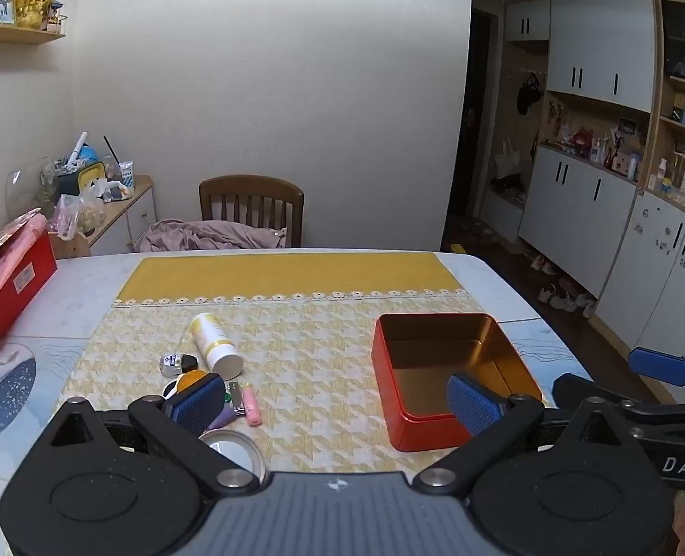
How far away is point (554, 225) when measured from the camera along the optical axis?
7.075 ft

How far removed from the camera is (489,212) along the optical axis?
2.973 metres

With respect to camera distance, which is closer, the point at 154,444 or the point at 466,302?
the point at 154,444

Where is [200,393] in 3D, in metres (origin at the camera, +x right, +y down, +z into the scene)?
(-0.053, 0.042, 0.116)

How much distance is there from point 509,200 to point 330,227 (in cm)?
199.6

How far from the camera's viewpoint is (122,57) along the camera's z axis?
2.971 feet

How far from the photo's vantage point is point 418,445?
33.9 centimetres

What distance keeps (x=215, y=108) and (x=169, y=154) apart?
253 millimetres

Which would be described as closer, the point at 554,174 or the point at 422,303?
the point at 422,303

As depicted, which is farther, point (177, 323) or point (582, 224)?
point (582, 224)

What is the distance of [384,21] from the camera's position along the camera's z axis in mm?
1049

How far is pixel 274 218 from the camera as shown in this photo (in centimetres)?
127.5

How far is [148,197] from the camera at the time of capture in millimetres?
1156

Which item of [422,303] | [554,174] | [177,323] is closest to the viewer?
[177,323]

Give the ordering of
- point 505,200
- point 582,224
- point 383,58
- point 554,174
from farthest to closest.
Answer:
point 505,200
point 554,174
point 582,224
point 383,58

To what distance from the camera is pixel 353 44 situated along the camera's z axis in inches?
42.70

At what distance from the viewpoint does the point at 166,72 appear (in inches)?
39.11

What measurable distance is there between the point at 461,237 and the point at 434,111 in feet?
5.358

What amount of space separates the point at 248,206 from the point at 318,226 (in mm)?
309

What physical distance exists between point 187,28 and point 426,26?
2.971 feet

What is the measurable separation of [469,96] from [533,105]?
596 mm

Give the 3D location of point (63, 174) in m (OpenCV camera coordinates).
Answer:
(-0.880, -0.344, 0.796)

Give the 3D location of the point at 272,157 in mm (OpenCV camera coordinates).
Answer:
(-267, -466, 1256)
